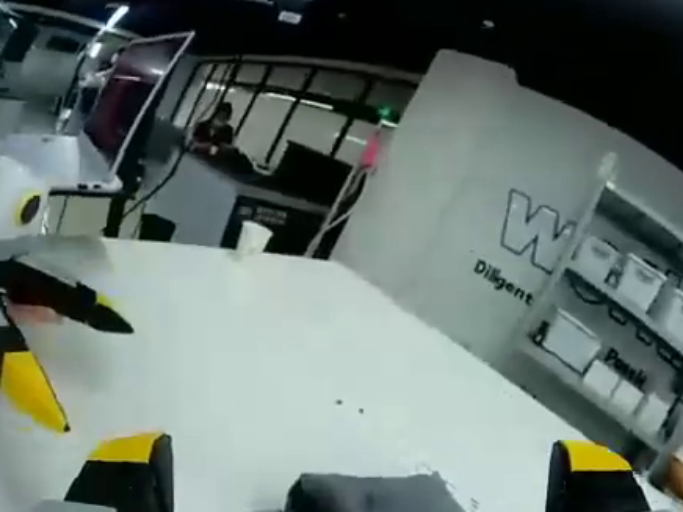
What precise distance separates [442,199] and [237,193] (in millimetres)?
1547

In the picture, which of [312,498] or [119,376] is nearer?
[312,498]

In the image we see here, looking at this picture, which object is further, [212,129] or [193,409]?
[212,129]

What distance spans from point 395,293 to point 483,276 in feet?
2.426

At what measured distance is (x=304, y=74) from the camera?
399.3 centimetres

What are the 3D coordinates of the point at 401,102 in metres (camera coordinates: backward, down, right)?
(-3.102, -1.584, 0.600)

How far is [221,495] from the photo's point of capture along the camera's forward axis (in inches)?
7.64

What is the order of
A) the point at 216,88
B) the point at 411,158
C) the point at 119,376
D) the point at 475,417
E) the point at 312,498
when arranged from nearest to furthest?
the point at 312,498 → the point at 119,376 → the point at 475,417 → the point at 411,158 → the point at 216,88

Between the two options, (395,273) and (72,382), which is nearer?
(72,382)

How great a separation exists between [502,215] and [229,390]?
2.392 m

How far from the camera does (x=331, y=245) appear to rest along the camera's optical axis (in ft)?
9.721

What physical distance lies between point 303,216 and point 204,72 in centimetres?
430.9

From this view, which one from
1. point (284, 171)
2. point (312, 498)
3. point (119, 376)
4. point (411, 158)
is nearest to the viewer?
point (312, 498)

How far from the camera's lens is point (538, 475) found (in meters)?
0.329

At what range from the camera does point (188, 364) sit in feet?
1.102

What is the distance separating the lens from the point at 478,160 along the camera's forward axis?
2384mm

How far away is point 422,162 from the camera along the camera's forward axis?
2.604 meters

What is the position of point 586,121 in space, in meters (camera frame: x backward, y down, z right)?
(-1.915, -1.121, 1.885)

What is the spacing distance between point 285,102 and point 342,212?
90.44 inches

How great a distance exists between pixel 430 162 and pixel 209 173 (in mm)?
1722

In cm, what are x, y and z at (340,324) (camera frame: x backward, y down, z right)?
(-61.4, 12.9, -0.1)

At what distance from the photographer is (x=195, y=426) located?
0.253m

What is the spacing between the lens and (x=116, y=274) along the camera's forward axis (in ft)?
1.472
